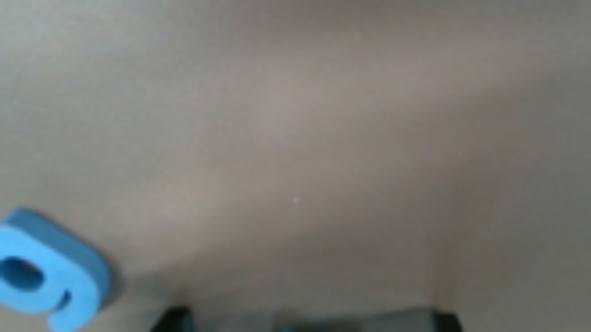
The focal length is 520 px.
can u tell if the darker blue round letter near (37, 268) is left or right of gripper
The answer is left.
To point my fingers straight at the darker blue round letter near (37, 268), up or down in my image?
That's a move up.
